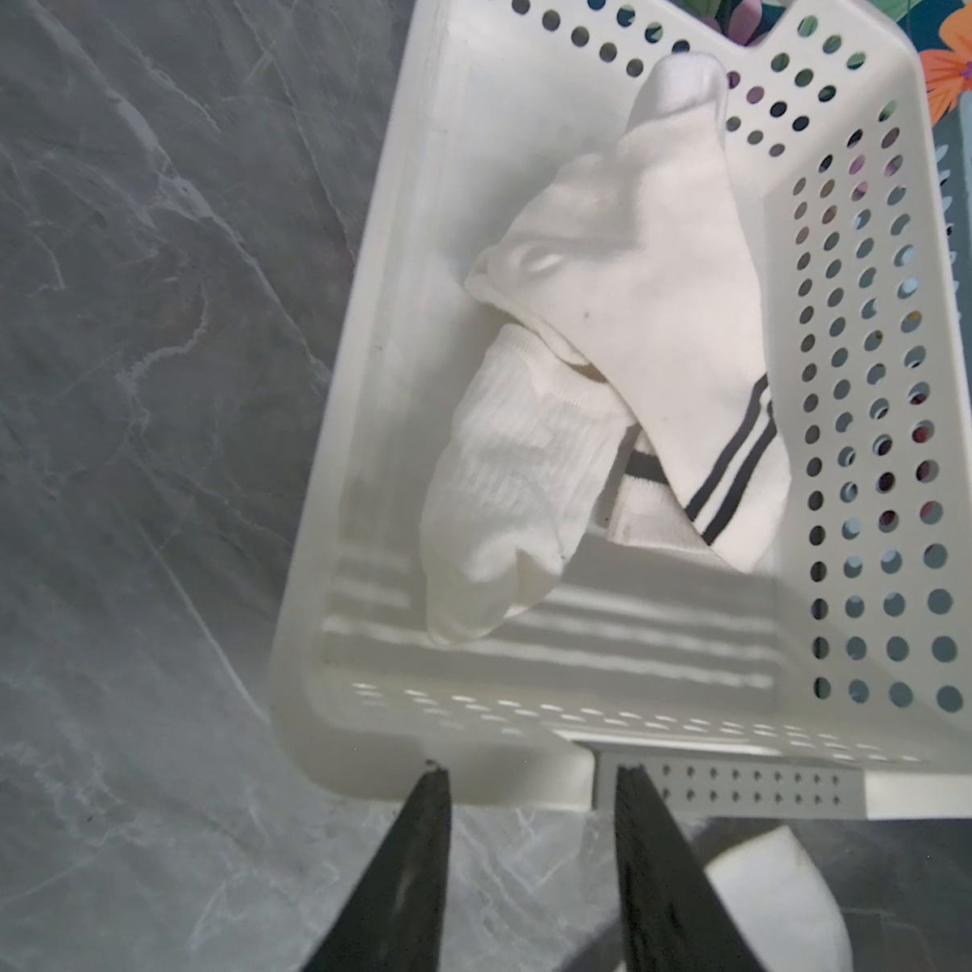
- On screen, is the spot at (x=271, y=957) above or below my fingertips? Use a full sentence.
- In the photo, the spot at (x=271, y=957) is below the fingertips.
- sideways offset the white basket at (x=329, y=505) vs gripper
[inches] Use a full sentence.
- Compared with the fingertips, the white basket at (x=329, y=505) sits off to the side by 1.6in left.
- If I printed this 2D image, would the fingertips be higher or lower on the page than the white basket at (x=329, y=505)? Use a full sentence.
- The fingertips are lower in the 2D image.
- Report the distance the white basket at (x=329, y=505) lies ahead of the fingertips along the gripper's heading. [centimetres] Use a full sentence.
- The axial distance from the jaws to the white basket at (x=329, y=505) is 2.8cm.
